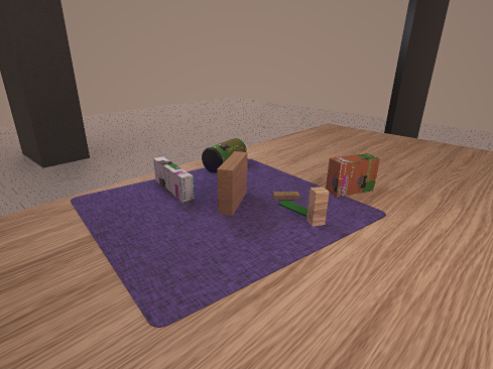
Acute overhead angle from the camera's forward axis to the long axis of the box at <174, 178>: 36°
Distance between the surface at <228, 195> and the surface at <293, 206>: 14.0 centimetres
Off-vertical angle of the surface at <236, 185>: 0°
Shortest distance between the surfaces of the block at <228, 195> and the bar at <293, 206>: 7.7 centimetres
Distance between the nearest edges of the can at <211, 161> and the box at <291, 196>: 16.9 centimetres
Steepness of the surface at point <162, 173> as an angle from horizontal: 90°
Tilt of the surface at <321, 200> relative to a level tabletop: 90°
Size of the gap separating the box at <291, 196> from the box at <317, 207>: 8.7 centimetres
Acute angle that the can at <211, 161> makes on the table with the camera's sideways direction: 59°
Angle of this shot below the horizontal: 22°
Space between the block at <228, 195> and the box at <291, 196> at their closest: 5.9 centimetres
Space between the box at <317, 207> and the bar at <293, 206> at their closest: 1.2 centimetres
